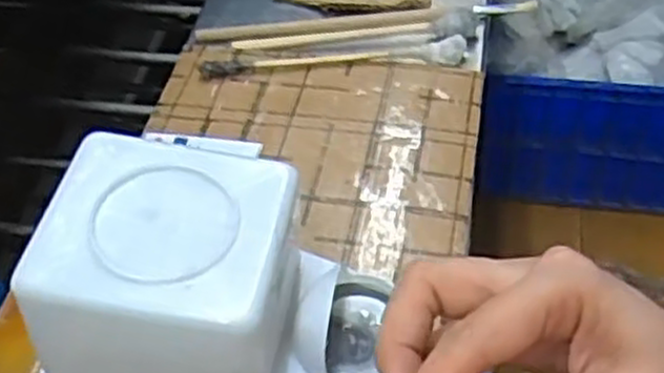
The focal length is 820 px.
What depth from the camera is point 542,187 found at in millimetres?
1487

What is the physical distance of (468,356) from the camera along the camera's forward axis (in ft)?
0.790

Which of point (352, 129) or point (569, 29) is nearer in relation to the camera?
point (352, 129)

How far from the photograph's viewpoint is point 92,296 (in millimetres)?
356

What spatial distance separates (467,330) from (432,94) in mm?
369

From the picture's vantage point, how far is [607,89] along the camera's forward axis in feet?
4.208

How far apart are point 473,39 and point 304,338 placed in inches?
12.67

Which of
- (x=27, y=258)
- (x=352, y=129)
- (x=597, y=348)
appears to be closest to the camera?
(x=597, y=348)

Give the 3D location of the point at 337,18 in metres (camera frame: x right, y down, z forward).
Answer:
(0.005, -0.136, 0.659)

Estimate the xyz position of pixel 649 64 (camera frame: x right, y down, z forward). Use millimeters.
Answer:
(516, -198, 1292)

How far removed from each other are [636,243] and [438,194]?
1100 mm

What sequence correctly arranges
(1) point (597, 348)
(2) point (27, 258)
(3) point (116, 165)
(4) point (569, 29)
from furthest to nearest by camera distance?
1. (4) point (569, 29)
2. (3) point (116, 165)
3. (2) point (27, 258)
4. (1) point (597, 348)

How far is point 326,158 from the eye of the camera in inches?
22.09

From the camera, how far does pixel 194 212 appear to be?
386 millimetres

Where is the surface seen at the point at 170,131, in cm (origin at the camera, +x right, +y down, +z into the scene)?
(-11.3, -3.9, 59.0)

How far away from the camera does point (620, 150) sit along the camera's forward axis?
54.86 inches

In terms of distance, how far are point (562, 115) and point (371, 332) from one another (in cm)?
99.0

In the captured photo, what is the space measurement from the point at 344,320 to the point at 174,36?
17.9 cm

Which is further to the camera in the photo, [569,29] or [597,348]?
[569,29]

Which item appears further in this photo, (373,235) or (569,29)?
(569,29)

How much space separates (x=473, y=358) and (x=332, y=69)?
15.91 inches

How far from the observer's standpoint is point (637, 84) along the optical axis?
1.273m

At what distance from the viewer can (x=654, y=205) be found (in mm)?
1479
